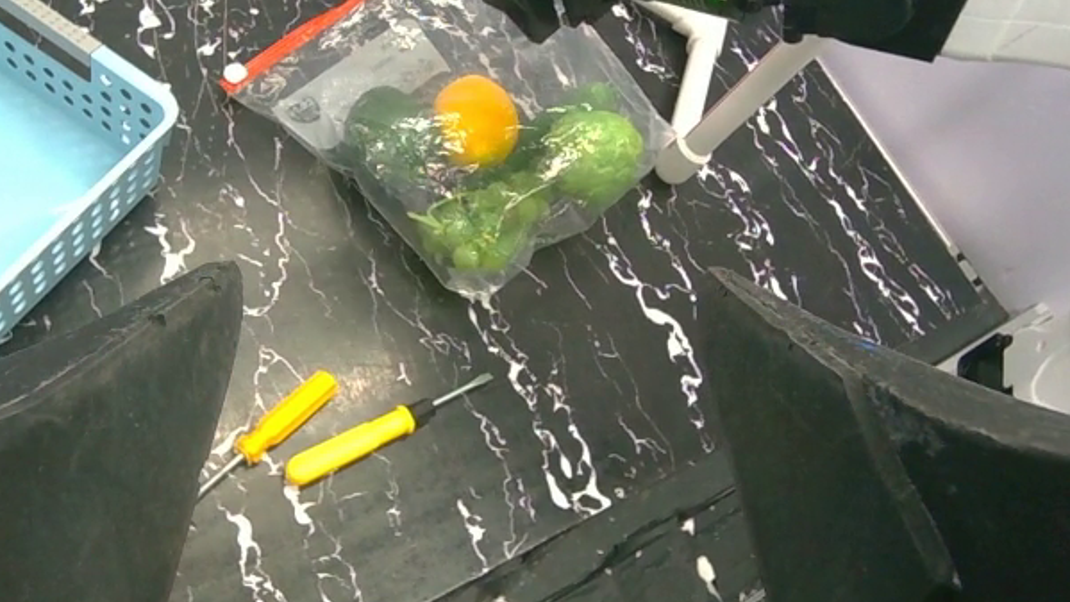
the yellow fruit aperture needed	2.3 inches.
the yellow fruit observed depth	22.2 inches.
